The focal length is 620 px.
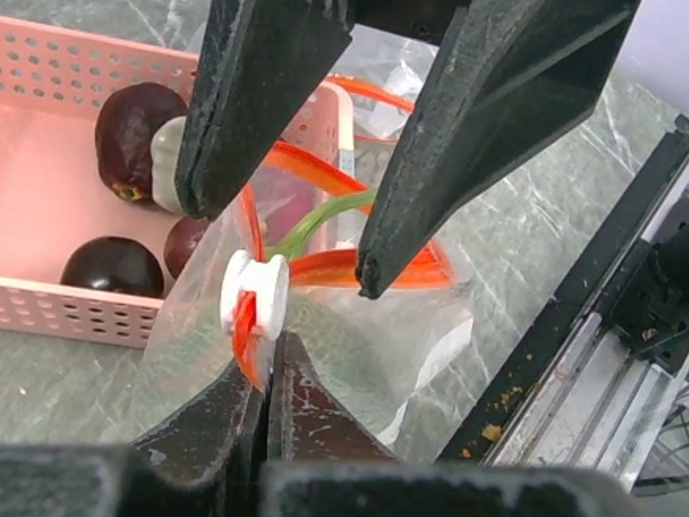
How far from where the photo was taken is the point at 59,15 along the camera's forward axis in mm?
549

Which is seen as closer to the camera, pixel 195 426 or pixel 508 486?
pixel 508 486

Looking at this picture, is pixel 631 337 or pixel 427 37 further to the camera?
pixel 631 337

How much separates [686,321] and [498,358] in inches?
7.04

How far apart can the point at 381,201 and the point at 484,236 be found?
0.454 meters

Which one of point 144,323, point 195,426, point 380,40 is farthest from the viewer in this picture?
point 380,40

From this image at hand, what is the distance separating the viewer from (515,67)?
4.62 inches

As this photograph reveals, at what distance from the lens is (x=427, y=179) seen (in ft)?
0.334

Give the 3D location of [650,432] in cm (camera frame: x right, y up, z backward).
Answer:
(23.2, -13.2, -48.1)

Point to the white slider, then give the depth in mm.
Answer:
(264, 301), 108 mm

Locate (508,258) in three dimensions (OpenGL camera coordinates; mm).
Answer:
(139, 0, -538)

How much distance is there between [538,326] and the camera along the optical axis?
52.6cm

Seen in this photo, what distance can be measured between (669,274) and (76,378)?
0.482m

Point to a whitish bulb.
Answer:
[171,160]

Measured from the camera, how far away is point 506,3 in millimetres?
97

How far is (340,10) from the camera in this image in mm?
147

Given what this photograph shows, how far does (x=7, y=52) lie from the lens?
0.437 metres

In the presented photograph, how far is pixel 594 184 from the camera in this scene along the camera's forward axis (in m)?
0.622

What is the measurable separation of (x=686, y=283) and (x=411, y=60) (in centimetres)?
33.2
